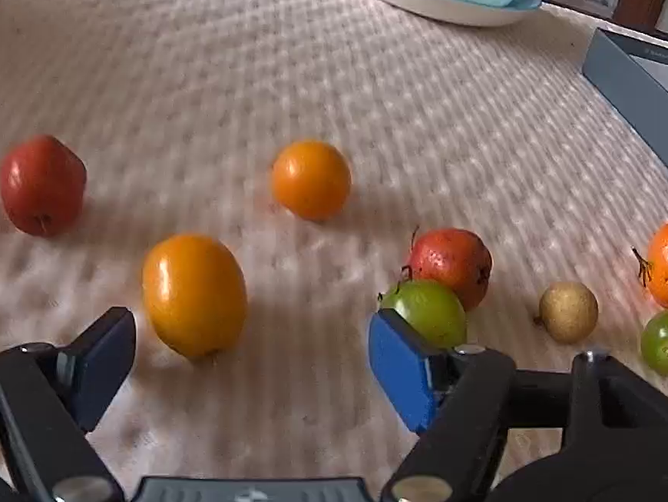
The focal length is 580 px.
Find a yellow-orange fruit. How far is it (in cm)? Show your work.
Position in the image: (194, 294)
Edge pixels: (191, 233), (197, 359)
Apparent size = √((197 − 191)² + (359 − 233)²) = 126 px
Actual size ≈ 3.7 cm
Distance = focal length × actual size ÷ apparent size = 580 × 3.7 ÷ 126 = 17.0 cm
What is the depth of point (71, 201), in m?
0.195
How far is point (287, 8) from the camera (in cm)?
40.8
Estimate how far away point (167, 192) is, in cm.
23.0
